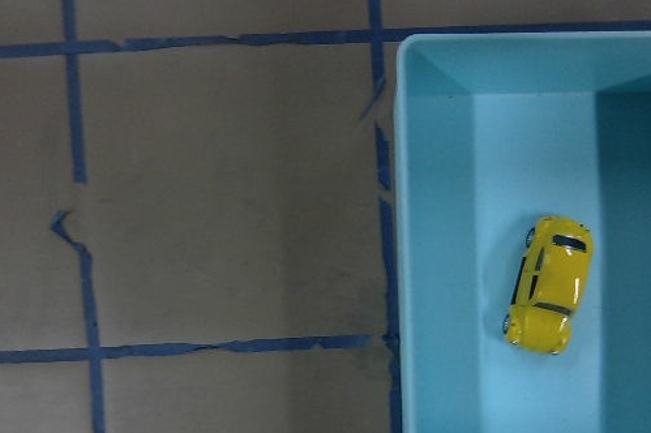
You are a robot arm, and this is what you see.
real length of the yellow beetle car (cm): 10.3
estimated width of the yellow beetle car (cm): 4.8
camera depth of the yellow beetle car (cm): 44.1
